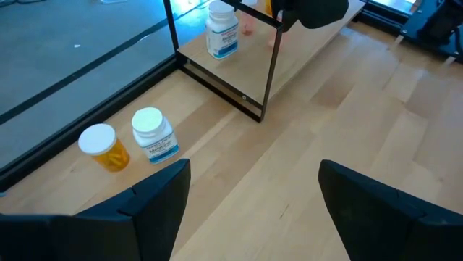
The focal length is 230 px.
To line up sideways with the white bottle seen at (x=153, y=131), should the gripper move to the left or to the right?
left
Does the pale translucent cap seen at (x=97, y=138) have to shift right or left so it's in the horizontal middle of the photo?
right
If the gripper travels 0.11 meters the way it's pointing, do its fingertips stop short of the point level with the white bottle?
yes
